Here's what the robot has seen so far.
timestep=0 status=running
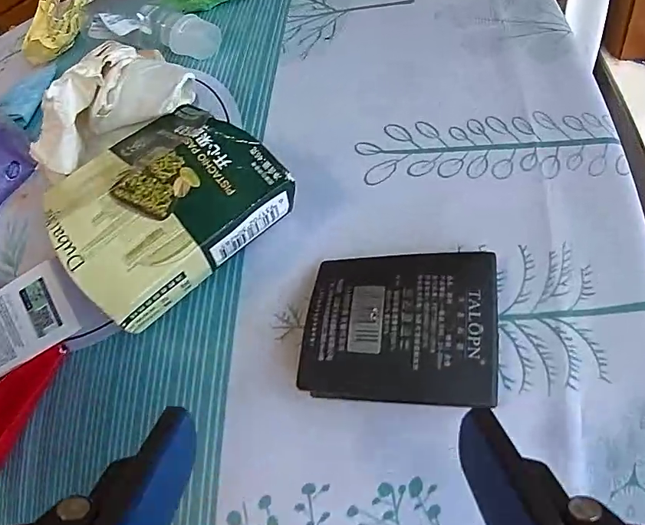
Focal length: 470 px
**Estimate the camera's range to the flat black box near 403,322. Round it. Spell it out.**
seventeen centimetres

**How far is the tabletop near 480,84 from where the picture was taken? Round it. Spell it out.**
twenty-two centimetres

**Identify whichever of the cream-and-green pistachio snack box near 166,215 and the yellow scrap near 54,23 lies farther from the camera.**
the yellow scrap

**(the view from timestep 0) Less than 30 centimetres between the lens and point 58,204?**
yes

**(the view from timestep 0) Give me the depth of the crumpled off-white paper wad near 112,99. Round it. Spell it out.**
twenty centimetres

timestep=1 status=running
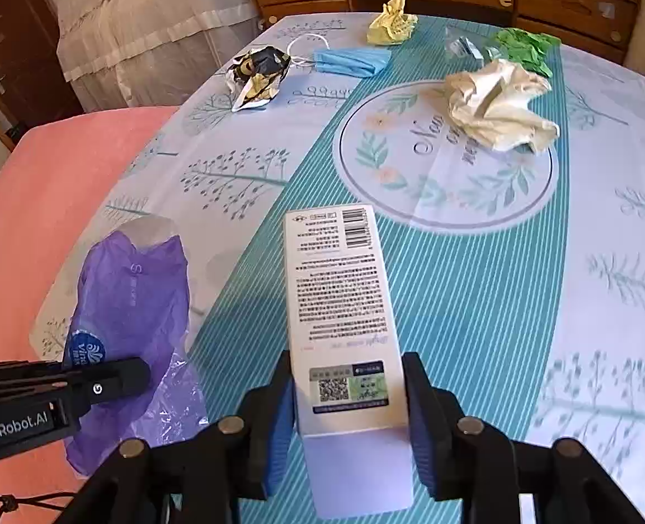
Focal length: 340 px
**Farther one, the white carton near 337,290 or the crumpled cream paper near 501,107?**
the crumpled cream paper

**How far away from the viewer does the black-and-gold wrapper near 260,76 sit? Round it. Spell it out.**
thirty-two centimetres

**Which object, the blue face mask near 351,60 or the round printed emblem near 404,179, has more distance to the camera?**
the blue face mask

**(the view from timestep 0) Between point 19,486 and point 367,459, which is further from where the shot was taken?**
point 19,486

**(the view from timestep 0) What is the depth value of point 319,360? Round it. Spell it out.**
seventeen centimetres

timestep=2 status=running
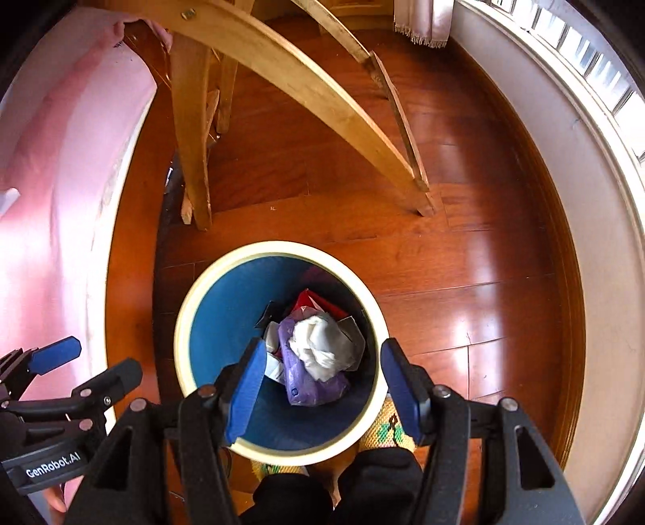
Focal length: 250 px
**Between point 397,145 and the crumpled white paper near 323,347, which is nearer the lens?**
the crumpled white paper near 323,347

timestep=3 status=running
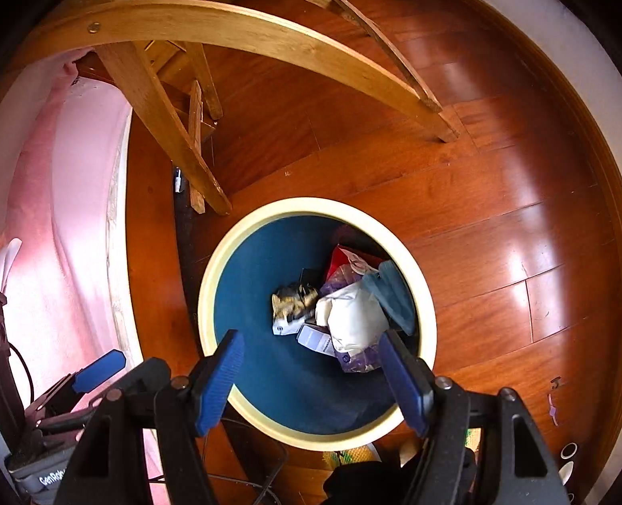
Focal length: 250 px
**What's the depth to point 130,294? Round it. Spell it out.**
thirty centimetres

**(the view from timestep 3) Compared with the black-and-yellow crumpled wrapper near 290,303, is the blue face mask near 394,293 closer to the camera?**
yes

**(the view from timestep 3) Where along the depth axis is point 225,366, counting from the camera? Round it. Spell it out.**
nine centimetres

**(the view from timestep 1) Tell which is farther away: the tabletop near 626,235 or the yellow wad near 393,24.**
the yellow wad

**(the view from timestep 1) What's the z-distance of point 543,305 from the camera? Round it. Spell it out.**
eighteen centimetres

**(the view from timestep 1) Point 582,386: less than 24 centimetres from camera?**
yes

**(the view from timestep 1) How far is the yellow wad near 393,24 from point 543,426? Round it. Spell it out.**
forty-four centimetres

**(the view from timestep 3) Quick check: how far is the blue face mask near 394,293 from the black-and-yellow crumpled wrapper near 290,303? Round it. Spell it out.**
fifteen centimetres

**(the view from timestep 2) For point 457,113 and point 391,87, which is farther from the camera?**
point 457,113

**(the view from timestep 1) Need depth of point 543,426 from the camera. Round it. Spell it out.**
fifteen centimetres

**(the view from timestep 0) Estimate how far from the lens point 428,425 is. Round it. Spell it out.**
sixteen centimetres

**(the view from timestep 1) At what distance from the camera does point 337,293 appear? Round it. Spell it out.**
eleven centimetres

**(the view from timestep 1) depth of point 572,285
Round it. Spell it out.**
eighteen centimetres

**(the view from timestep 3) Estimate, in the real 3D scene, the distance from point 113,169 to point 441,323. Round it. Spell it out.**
sixty-three centimetres

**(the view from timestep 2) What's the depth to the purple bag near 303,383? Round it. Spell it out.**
thirty-four centimetres

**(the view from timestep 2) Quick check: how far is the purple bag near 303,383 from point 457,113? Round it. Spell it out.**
seventy-seven centimetres

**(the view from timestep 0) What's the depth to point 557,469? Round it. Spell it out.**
fourteen centimetres

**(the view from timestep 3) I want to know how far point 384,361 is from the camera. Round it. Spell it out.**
ten centimetres

